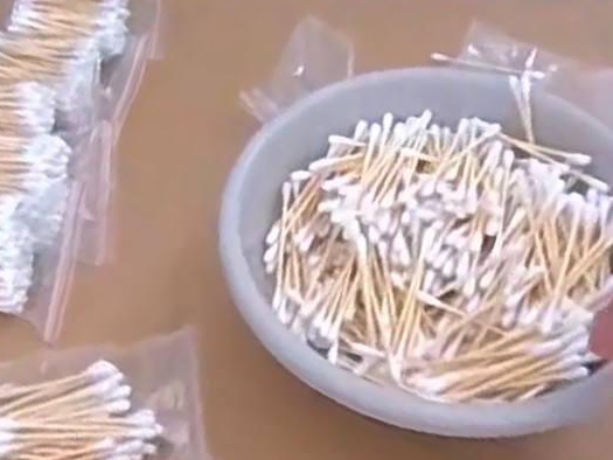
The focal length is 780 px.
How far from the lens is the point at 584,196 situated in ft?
1.24

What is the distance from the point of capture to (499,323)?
346mm

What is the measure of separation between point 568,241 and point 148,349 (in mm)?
195

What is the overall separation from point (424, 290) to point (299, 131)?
0.10 meters

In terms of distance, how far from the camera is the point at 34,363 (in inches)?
14.23

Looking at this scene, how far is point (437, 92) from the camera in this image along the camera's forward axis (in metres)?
0.41

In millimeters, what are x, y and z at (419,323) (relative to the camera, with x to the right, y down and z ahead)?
(50, 42, 353)

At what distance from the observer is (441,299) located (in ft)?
1.17

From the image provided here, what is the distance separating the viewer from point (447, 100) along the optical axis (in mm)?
408

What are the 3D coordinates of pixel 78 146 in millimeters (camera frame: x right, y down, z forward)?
(-124, -45, 414)

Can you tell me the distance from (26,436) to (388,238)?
18.2cm

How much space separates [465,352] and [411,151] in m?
0.11

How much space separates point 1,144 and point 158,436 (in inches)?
6.98

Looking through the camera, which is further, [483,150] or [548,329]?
[483,150]

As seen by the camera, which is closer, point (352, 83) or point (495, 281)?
point (495, 281)

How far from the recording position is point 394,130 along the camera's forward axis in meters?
0.40

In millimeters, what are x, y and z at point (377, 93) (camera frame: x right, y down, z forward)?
(37, -71, 404)

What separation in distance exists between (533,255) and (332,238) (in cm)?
9.3

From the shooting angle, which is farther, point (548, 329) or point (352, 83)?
point (352, 83)

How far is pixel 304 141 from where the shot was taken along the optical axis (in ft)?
1.28

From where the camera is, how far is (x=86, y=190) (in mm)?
401
